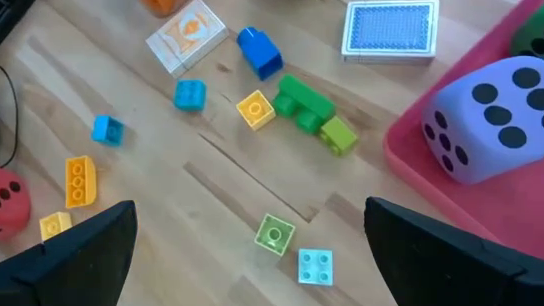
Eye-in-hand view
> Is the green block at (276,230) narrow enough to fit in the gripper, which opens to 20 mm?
no
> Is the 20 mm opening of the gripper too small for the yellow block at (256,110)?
yes
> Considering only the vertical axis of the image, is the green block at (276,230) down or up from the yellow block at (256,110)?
down
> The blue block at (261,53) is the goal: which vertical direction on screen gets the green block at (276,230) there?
up
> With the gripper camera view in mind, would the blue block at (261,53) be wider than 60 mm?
no
